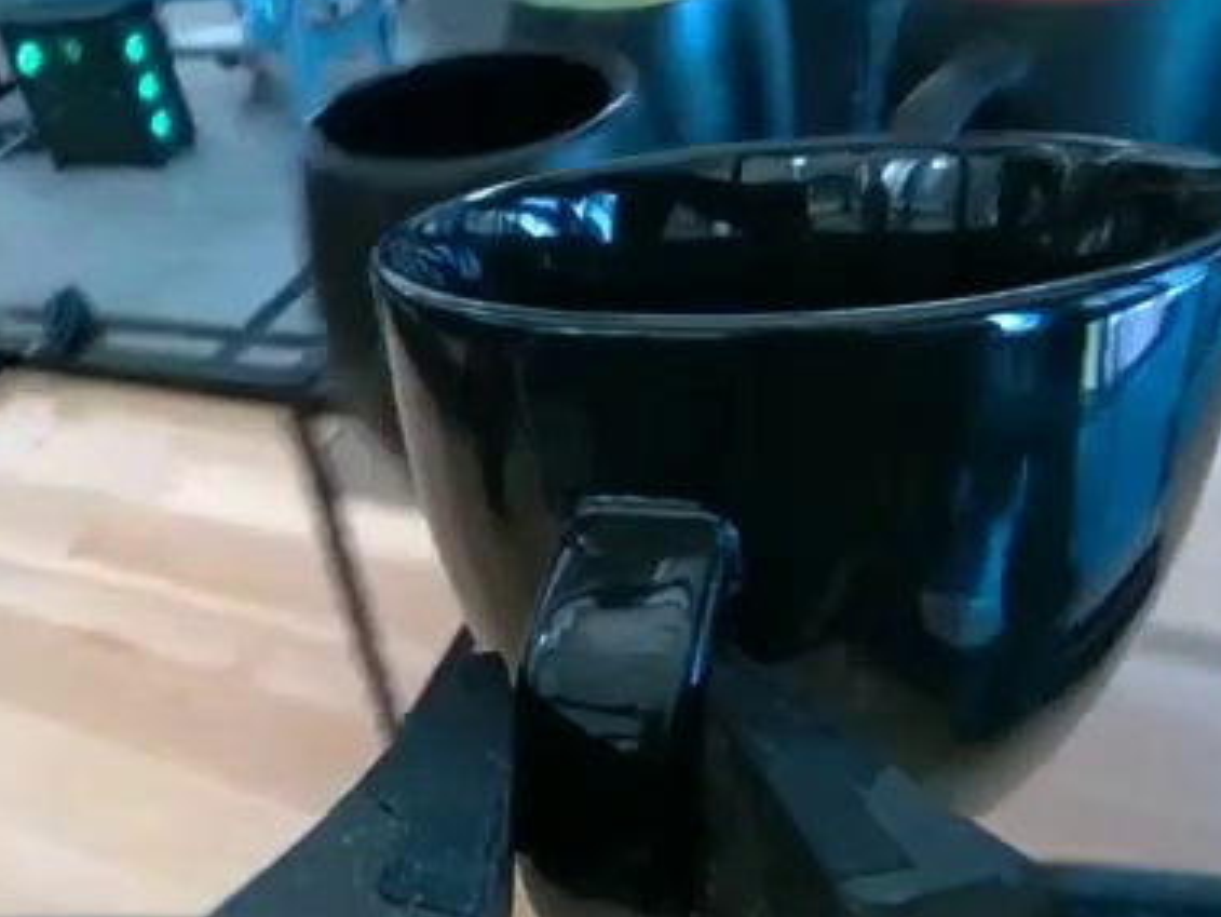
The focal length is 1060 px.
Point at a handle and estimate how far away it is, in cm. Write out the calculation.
Pixel: (646, 571)
Endpoints: (588, 899), (644, 501)
Size in pixels = sqrt((644 - 588)^2 + (899 - 501)^2) = 402 px
Actual size ≈ 3.7 cm
Depth = focal length * actual size / size in pixels = 1060 * 3.7 / 402 = 9.8 cm
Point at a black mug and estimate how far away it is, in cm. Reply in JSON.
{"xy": [1083, 34], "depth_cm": 26.5}
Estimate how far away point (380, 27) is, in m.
3.81
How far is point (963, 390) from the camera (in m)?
0.09
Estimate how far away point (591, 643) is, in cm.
9.3
